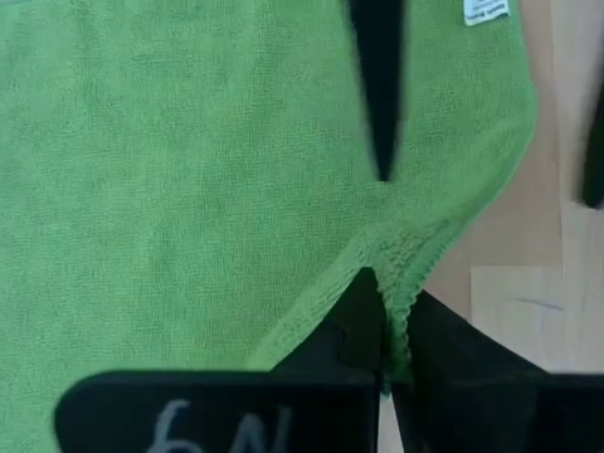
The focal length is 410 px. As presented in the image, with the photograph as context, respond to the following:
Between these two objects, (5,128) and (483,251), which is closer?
(483,251)

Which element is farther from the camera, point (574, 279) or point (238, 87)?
point (238, 87)

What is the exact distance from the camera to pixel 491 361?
60 millimetres

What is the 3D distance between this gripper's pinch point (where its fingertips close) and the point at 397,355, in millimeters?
33

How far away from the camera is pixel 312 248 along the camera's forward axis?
0.220 metres

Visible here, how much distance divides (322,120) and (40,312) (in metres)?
0.190

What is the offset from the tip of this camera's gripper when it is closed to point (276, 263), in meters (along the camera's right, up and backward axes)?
(-0.032, -0.001, -0.114)

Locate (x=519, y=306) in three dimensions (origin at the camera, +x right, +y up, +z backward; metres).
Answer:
(0.112, -0.041, -0.203)

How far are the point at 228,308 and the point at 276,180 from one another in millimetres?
74

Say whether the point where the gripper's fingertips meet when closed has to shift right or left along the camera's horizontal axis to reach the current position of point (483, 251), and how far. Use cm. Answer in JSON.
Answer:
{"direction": "right", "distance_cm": 7.7}

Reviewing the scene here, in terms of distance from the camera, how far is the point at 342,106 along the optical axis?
0.224 metres

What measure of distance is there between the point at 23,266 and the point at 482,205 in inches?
10.06

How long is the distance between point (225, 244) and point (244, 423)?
19.5cm

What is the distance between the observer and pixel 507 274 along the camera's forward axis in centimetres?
20.5

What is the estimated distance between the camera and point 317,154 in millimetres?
224

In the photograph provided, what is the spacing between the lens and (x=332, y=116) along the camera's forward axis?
22.5 cm

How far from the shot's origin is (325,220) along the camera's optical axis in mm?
220

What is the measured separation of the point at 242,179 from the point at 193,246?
0.149 ft

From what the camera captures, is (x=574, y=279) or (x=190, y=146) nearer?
(x=574, y=279)

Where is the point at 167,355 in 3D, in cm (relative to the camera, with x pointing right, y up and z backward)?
(-7.2, -7.0, -22.5)

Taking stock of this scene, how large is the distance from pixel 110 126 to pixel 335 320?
0.708 ft

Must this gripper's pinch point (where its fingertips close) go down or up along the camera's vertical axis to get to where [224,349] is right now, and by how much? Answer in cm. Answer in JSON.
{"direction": "down", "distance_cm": 4.7}

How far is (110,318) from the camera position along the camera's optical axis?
23.1cm

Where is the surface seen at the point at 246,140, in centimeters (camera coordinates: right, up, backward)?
(-3.1, 4.8, -23.0)

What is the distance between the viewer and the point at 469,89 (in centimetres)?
21.1
